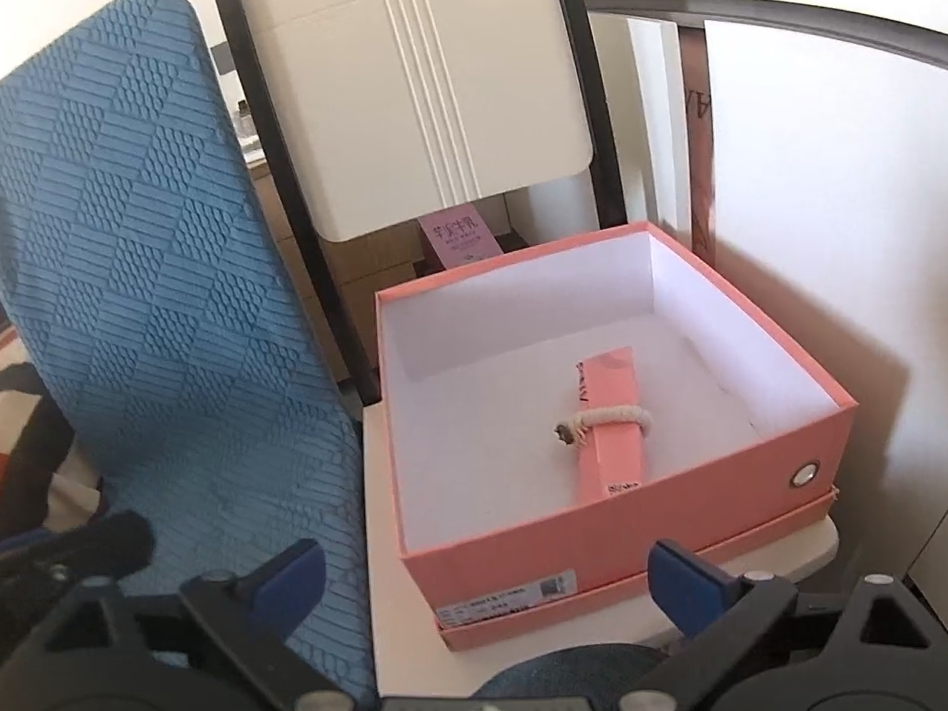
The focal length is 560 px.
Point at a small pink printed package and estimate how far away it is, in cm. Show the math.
Location: (458, 239)
Edge pixels: (427, 245), (488, 227)
Apparent size = √((488 − 427)² + (245 − 227)²) = 64 px
Physical size ≈ 15.4 cm
Distance = focal length × physical size ÷ apparent size = 560 × 15.4 ÷ 64 = 134.8 cm
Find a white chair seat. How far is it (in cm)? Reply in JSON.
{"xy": [395, 612], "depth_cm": 39.9}
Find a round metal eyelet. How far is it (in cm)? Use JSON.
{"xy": [806, 473], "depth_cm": 32.7}
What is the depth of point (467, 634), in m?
0.353
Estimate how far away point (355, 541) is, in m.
0.454
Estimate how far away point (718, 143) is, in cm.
42.8
